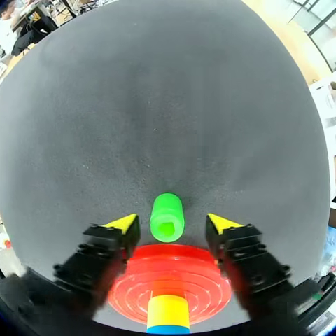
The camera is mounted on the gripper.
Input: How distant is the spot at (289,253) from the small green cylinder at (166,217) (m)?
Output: approx. 0.215 m
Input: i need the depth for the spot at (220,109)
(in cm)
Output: approx. 13.8 cm
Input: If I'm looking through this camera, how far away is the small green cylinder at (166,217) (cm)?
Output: approx. 9.4 cm
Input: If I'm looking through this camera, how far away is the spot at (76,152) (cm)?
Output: approx. 14.3 cm
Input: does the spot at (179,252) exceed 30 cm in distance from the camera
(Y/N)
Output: N
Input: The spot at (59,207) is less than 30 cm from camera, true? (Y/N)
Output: Y
